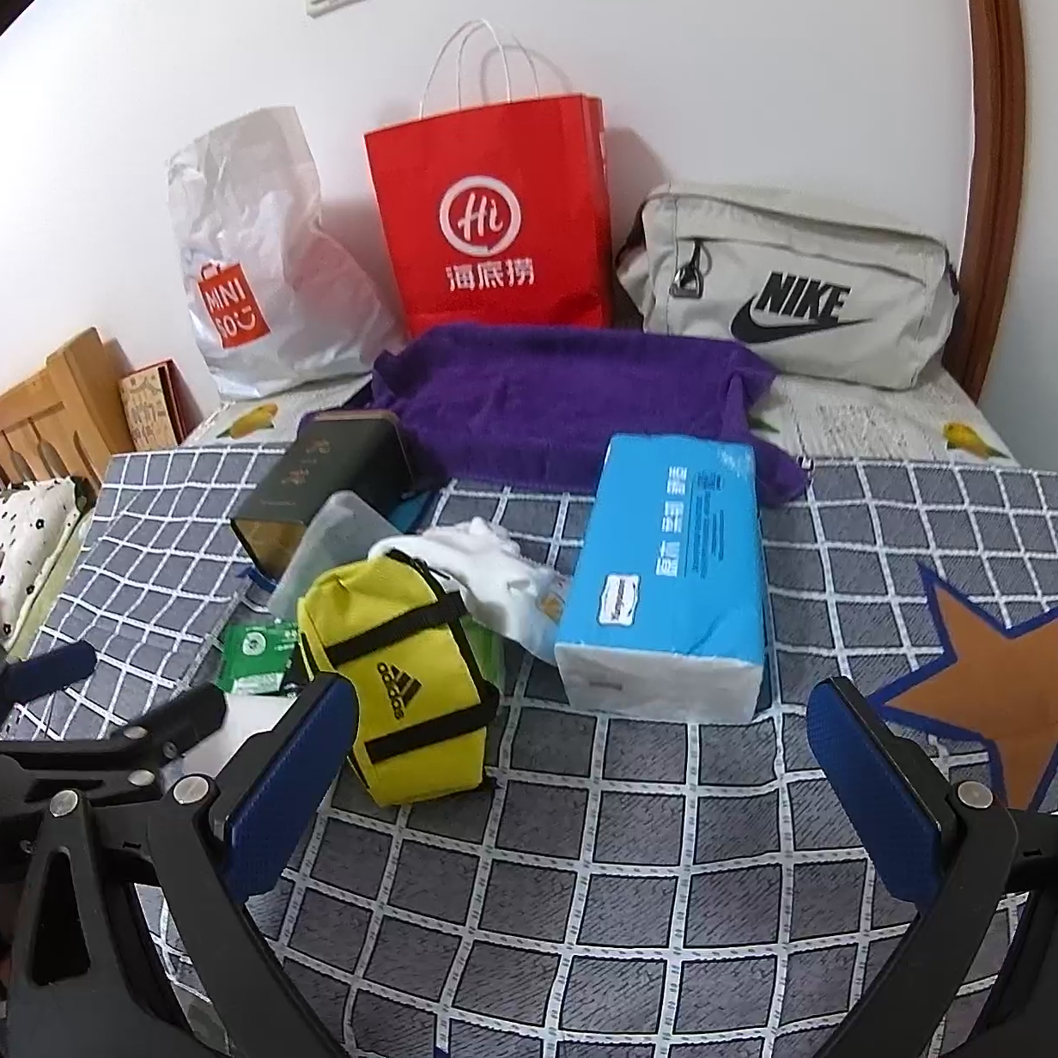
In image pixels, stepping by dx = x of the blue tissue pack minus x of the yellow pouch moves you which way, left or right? right
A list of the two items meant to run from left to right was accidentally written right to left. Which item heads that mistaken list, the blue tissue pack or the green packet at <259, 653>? the blue tissue pack
